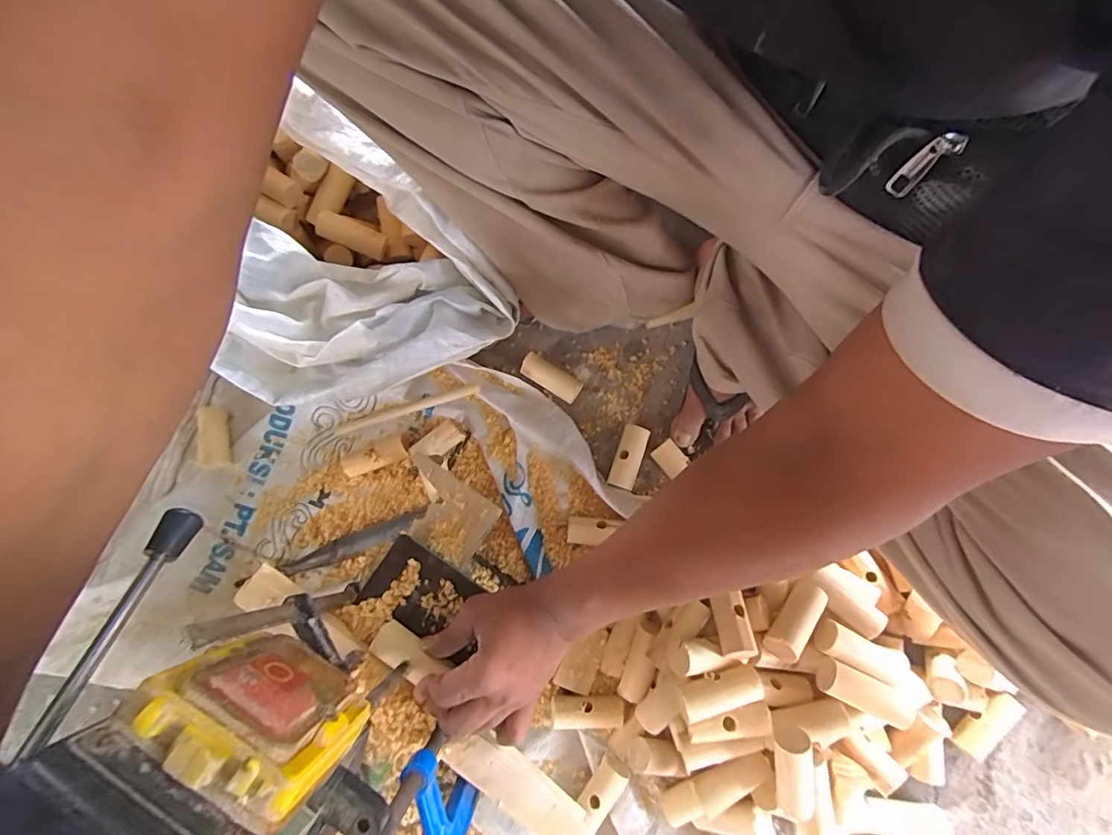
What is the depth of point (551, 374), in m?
0.580
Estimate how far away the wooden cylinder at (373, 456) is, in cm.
57.9
